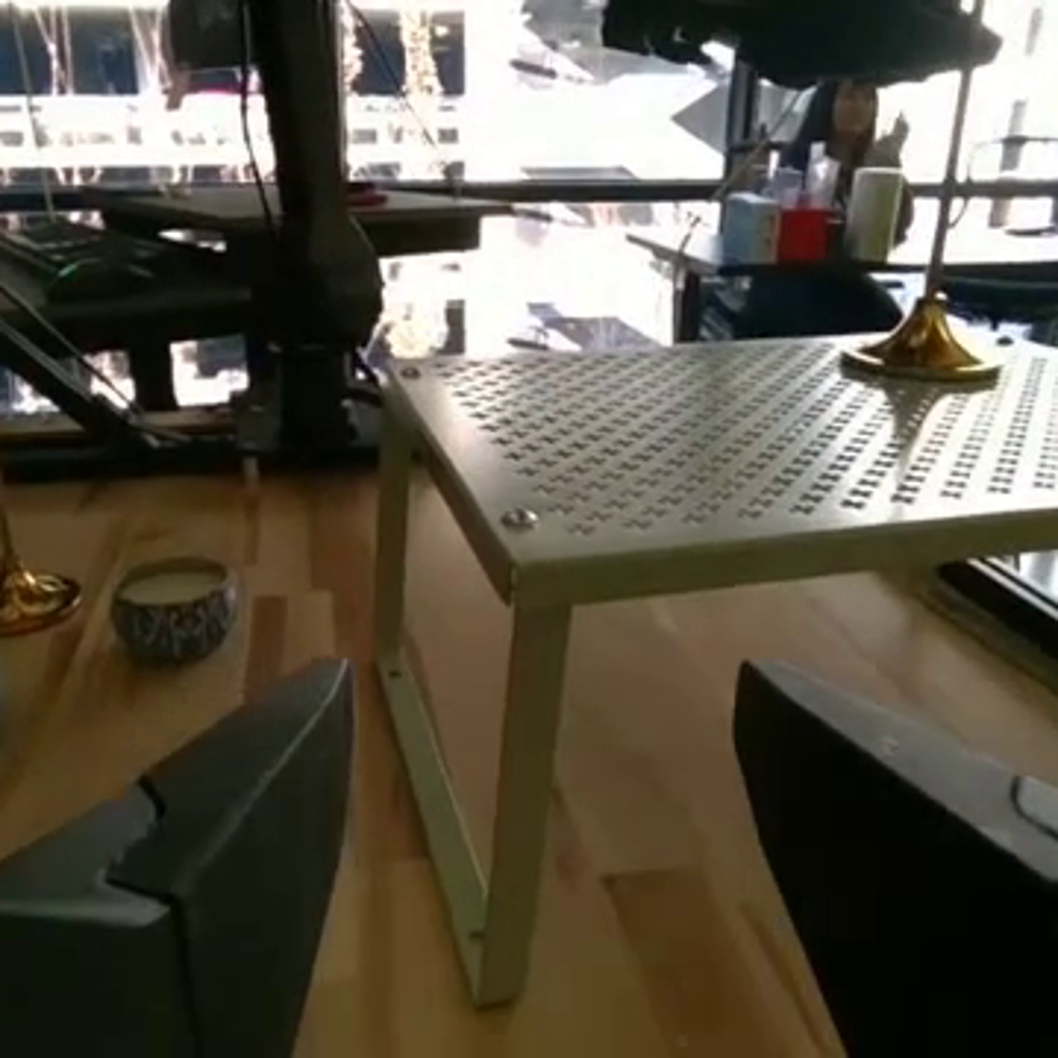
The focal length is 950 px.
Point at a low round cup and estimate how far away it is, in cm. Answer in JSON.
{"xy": [174, 598], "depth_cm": 47.5}
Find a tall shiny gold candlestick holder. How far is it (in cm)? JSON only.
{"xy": [24, 601], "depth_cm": 51.8}
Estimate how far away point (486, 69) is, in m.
3.05
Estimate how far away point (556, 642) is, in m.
0.24
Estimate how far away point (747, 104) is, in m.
3.17
